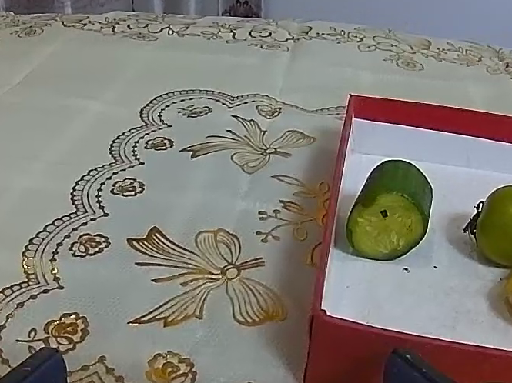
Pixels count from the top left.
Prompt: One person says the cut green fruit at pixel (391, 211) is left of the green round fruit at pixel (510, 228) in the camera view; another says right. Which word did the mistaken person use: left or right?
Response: Right.

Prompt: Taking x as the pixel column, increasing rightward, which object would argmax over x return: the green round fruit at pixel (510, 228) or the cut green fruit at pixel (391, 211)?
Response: The green round fruit.

